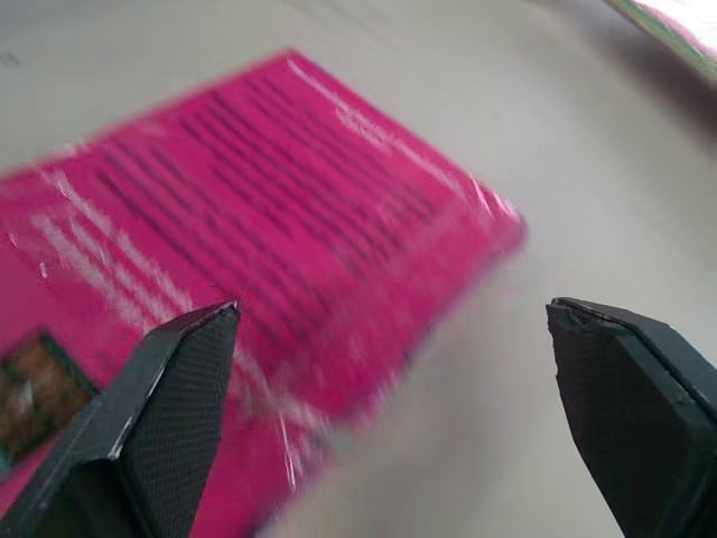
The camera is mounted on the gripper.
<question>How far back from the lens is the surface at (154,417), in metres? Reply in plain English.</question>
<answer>The surface at (154,417) lies at roughly 0.062 m from the camera.</answer>
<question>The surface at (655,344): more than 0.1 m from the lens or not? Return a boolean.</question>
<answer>false</answer>
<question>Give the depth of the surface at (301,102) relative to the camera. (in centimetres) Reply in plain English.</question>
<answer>The surface at (301,102) has a depth from the camera of 18.6 cm.</answer>
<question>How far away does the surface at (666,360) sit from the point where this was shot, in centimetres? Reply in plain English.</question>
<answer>The estimated depth of the surface at (666,360) from the camera is 6.5 cm.</answer>
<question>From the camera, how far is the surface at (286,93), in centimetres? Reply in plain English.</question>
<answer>The range from the camera to the surface at (286,93) is 18.7 cm.</answer>
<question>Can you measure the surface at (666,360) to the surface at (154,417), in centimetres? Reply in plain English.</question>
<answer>The distance separating the surface at (666,360) and the surface at (154,417) is roughly 7.6 cm.</answer>
